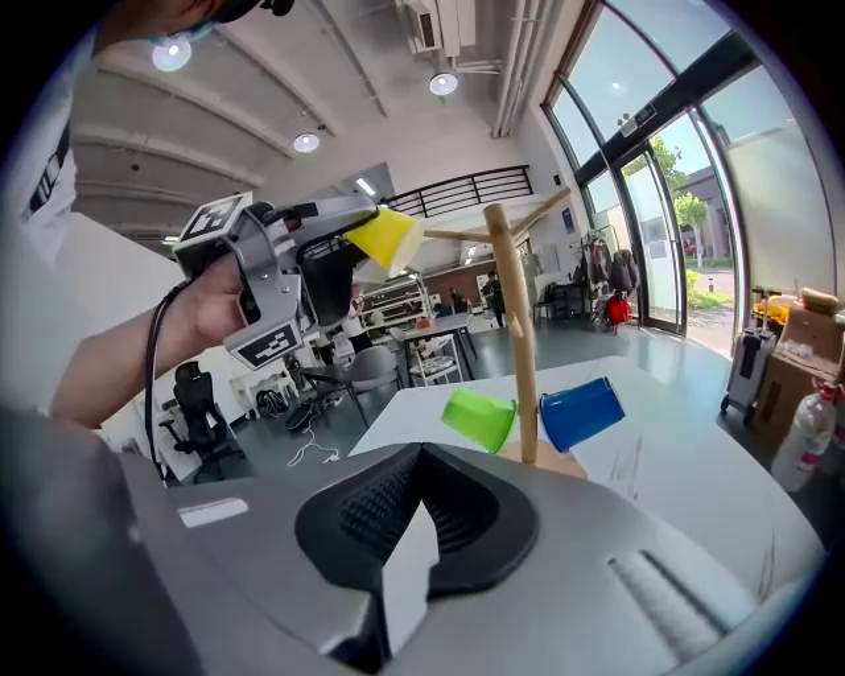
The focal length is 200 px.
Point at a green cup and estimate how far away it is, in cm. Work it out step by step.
Location: (482, 419)
Edges: (449, 400), (509, 430)
Span in pixels = √((509 - 449)² + (430 - 400)²) = 67 px
Real span ≈ 7.6 cm
Depth = focal length · real span / span in pixels = 200 · 7.6 / 67 = 22.7 cm
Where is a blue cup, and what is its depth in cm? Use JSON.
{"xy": [576, 413], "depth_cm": 16.8}
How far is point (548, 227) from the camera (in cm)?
374.7
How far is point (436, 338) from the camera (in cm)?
162.9
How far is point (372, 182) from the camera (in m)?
4.888
